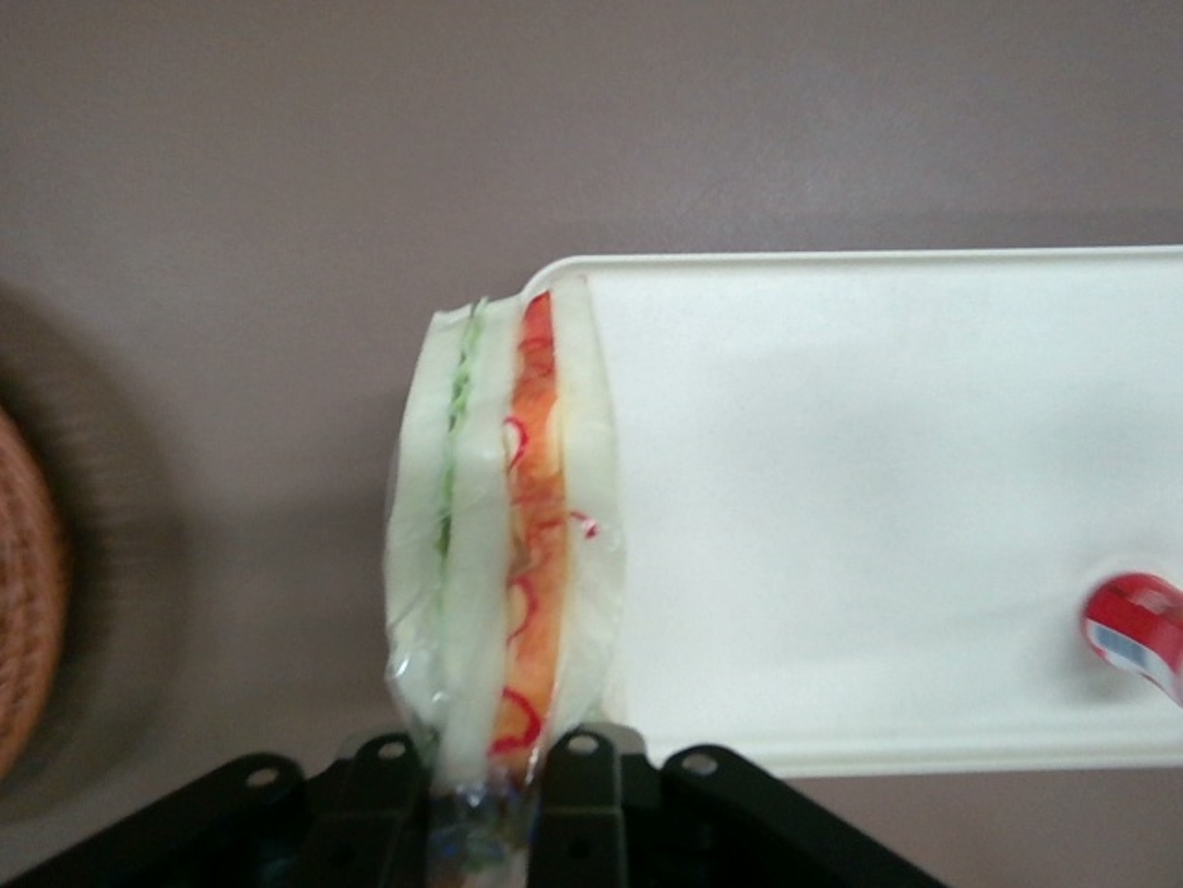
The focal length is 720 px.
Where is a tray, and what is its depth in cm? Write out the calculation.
Location: (893, 457)
Endpoints: (854, 255), (863, 772)
Apparent span = sqrt((863 - 854)^2 + (772 - 255)^2) = 517 px
Actual span: about 27.3 cm
Distance = focal length * actual span / apparent span = 720 * 27.3 / 517 = 38.0 cm
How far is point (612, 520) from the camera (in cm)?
14.2
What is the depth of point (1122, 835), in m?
0.395
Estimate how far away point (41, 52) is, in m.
0.333
